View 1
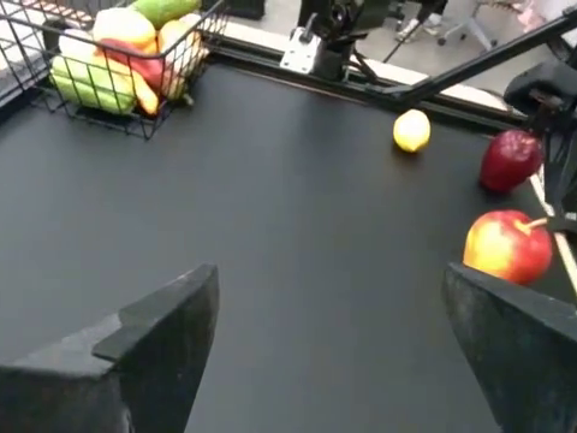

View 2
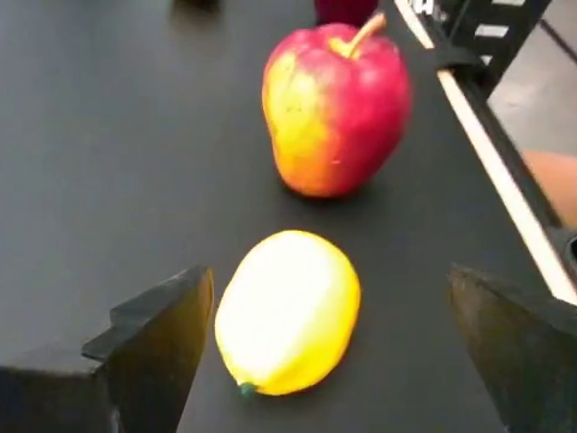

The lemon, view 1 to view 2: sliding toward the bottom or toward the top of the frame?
toward the bottom
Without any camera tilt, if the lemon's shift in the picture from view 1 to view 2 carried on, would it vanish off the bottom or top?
bottom
